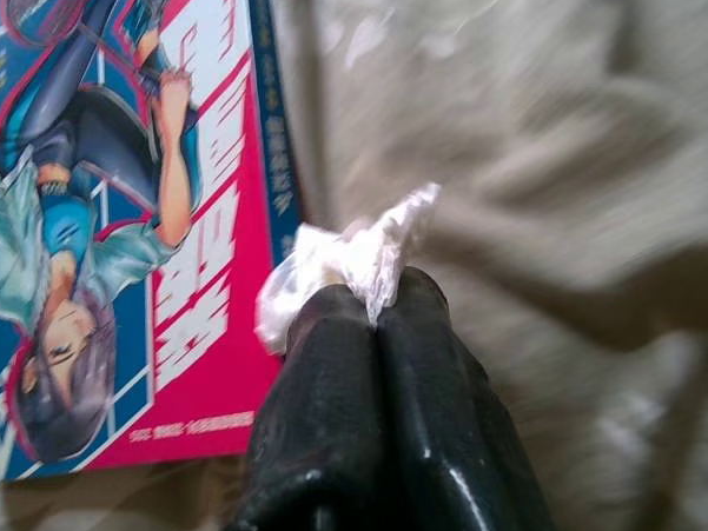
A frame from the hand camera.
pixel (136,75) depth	6.7 in
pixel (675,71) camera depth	4.3 in
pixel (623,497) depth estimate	4.7 in
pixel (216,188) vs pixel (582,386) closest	Pixel (582,386)
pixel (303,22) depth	6.1 in
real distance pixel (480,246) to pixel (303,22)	3.8 in
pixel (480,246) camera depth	4.5 in
